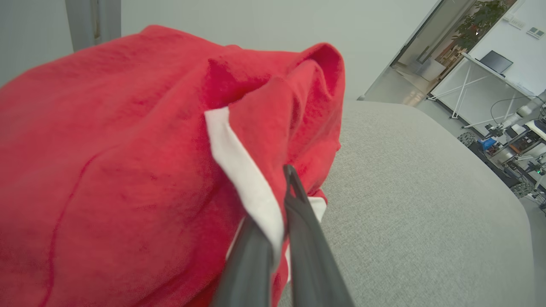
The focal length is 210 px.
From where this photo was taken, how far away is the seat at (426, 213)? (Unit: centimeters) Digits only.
27.1
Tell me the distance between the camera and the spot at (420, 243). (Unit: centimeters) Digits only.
22.4
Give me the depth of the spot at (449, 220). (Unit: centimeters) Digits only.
28.0
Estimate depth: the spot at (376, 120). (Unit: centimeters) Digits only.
46.2
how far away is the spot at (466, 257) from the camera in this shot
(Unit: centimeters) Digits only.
24.1
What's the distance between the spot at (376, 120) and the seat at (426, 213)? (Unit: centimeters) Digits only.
25.6
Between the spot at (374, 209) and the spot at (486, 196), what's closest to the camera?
spot at (374, 209)
